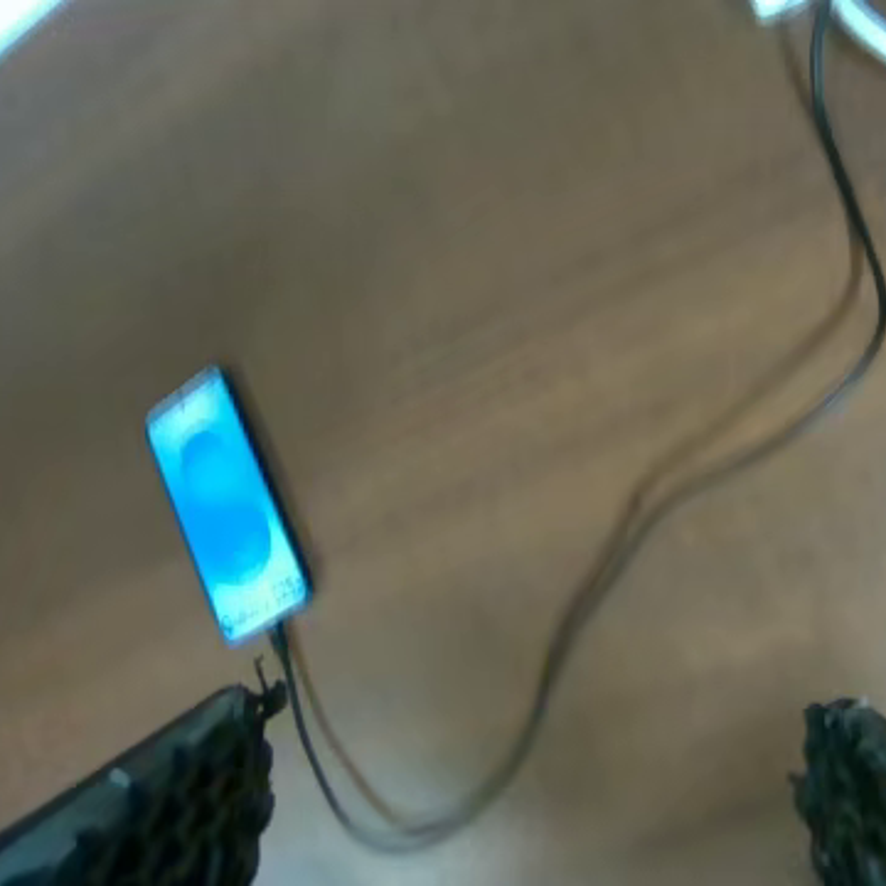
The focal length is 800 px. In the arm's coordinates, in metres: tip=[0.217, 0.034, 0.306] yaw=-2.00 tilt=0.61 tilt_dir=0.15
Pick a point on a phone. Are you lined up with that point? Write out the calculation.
Phone: at (244, 550)
Spot straight below the gripper: (779, 560)
Error right in the picture ≈ -0.316 m
Error up in the picture ≈ -0.004 m
Picture right, in the arm's axes = (cos(yaw), sin(yaw)) = (cos(-2.00), sin(-2.00)) = (-0.416, -0.909)
Picture up, in the arm's axes = (-sin(yaw), cos(yaw)) = (0.909, -0.416)
Move = error right × picture right + error up × picture up = -0.316 × (-0.416, -0.909) + (-0.004) × (0.909, -0.416) = (0.128, 0.289) m
Target = tip + move = (0.217, 0.034) + (0.128, 0.289) = (0.345, 0.323) m
Distance to move = √(0.128² + 0.289²) = 0.316 m
Lined up (within 0.02 m)? 0.316 ≥ 0.02, so no
